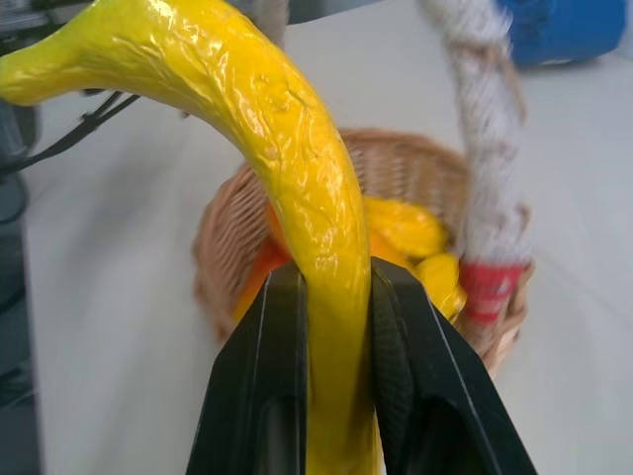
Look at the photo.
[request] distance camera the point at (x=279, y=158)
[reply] 8.4 centimeters
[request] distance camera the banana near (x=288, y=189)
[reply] 8.4 centimeters
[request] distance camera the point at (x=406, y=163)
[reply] 29.7 centimeters
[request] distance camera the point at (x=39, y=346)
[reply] 31.6 centimeters
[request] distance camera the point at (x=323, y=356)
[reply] 8.0 centimeters
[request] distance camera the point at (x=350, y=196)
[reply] 8.5 centimeters
